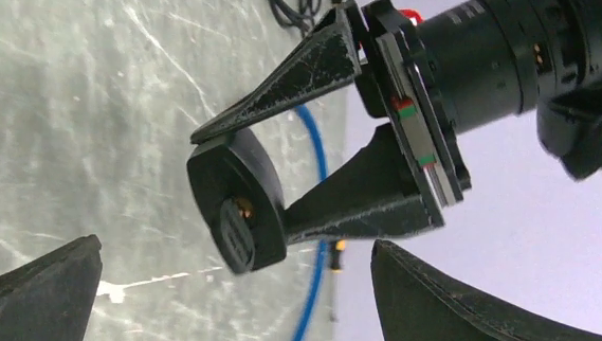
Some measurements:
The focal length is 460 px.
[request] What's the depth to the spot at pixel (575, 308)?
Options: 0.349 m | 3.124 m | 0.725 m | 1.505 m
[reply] 0.725 m
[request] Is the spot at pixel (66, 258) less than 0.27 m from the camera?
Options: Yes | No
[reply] Yes
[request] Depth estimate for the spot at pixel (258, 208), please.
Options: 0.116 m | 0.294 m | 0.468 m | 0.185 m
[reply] 0.185 m
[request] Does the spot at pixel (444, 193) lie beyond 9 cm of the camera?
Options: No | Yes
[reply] Yes
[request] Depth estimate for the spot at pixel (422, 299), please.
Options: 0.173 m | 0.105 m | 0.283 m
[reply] 0.105 m
